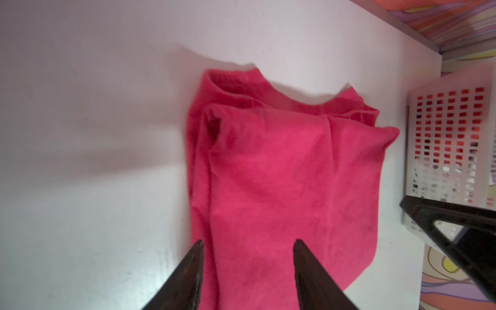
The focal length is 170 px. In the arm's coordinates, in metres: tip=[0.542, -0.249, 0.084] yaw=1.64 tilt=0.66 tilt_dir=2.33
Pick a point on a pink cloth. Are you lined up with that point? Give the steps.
Pink cloth: pixel (285, 160)
Where the gripper would land if lowered straight down: (216, 220)
Offset right in the image ≈ 0.059 m
Offset up in the image ≈ 0.041 m
Image right, in the arm's axes = (cos(yaw), sin(yaw)) = (cos(1.64), sin(1.64)) = (-0.069, 0.998)
Image up, in the arm's axes = (-sin(yaw), cos(yaw)) = (-0.998, -0.069)
Move = offset right * image right + offset up * image up = 0.059 * (-0.069, 0.998) + 0.041 * (-0.998, -0.069) = (-0.045, 0.056) m
Target = tip + move = (0.542, -0.249) + (-0.045, 0.056) = (0.497, -0.193) m
Distance to move = sqrt((-0.045)^2 + 0.056^2) = 0.072 m
Lined up (within 0.02 m)? 0.072 >= 0.02, so no
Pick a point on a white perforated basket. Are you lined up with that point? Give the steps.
White perforated basket: pixel (452, 115)
Where the gripper would land if lowered straight down: (216, 220)
Offset right in the image ≈ 0.371 m
Offset up in the image ≈ 0.092 m
Image right, in the arm's axes = (cos(yaw), sin(yaw)) = (cos(1.64), sin(1.64)) = (-0.069, 0.998)
Image up, in the arm's axes = (-sin(yaw), cos(yaw)) = (-0.998, -0.069)
Move = offset right * image right + offset up * image up = 0.371 * (-0.069, 0.998) + 0.092 * (-0.998, -0.069) = (-0.117, 0.364) m
Target = tip + move = (0.542, -0.249) + (-0.117, 0.364) = (0.425, 0.115) m
Distance to move = sqrt((-0.117)^2 + 0.364^2) = 0.382 m
Lined up (within 0.02 m)? 0.382 >= 0.02, so no
